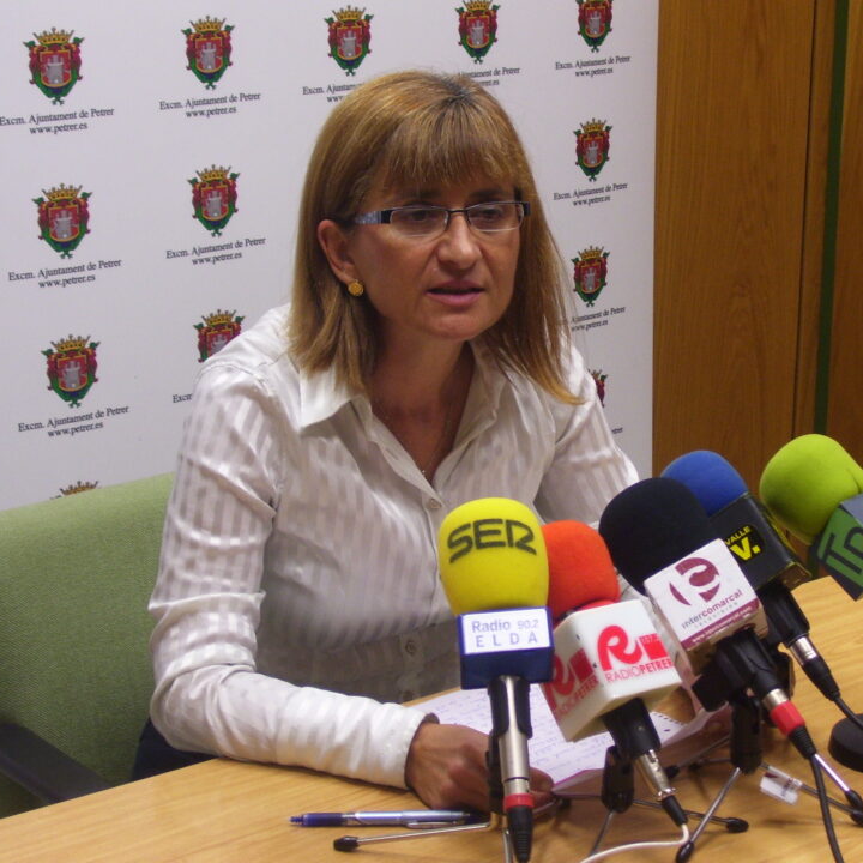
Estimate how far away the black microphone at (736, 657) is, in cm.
175.7
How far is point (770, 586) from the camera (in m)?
1.81
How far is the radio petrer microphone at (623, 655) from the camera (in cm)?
175.4
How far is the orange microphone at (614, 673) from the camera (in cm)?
175.4
